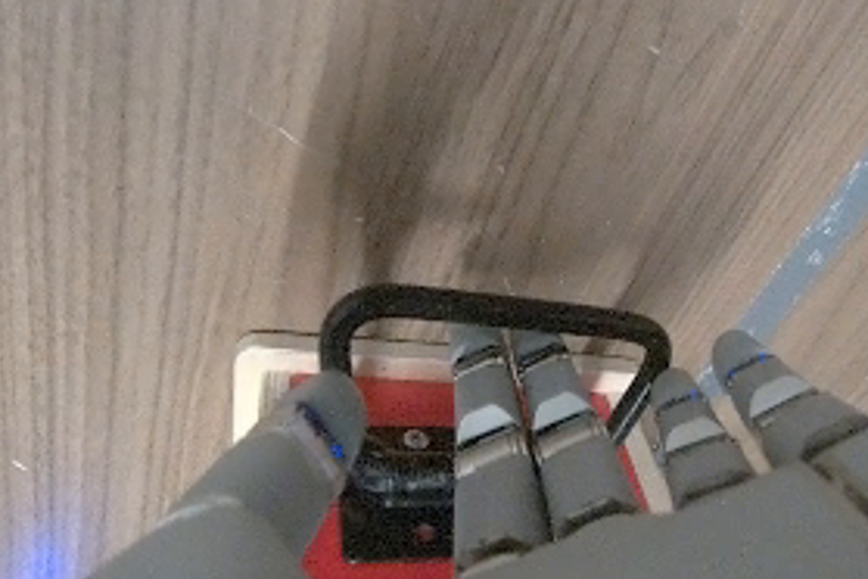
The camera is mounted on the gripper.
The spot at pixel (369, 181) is 0mm above the work surface.
